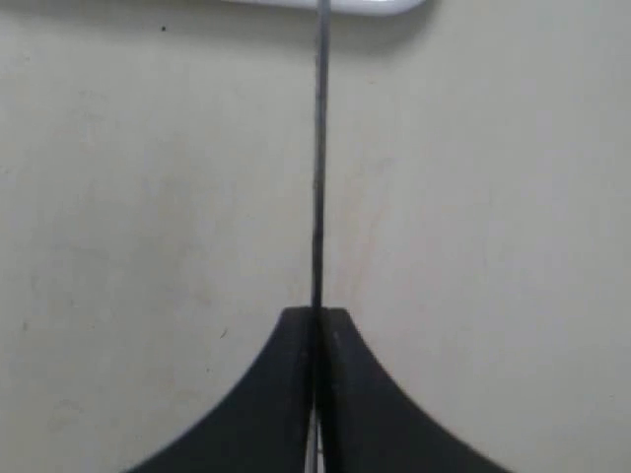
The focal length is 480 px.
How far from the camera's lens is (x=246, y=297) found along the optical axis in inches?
8.29

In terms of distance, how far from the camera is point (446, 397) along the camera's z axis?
0.705 ft

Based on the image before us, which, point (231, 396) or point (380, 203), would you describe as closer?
point (231, 396)

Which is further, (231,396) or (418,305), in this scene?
(418,305)

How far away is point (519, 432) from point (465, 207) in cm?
10.2

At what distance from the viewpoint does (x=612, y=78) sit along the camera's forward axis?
21.5cm

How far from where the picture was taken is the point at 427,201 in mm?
213

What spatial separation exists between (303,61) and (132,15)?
0.244 ft

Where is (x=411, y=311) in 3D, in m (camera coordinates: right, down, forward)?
(0.043, 0.043, 0.213)

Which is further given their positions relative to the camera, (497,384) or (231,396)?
(497,384)

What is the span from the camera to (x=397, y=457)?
0.06 m

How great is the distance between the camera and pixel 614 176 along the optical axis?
0.22m

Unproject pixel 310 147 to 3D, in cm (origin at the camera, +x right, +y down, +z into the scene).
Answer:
(-0.2, -2.9, 21.1)

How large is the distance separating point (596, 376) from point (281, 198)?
161 millimetres

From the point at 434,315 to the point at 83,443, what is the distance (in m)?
0.16

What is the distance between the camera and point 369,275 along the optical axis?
21.2 centimetres

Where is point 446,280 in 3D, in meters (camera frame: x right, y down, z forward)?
(0.058, 0.029, 0.214)

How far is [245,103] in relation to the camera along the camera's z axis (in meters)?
0.21

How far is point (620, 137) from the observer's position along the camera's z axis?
0.707 feet

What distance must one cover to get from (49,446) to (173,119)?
0.15m

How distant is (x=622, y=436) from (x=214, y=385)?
18.3cm
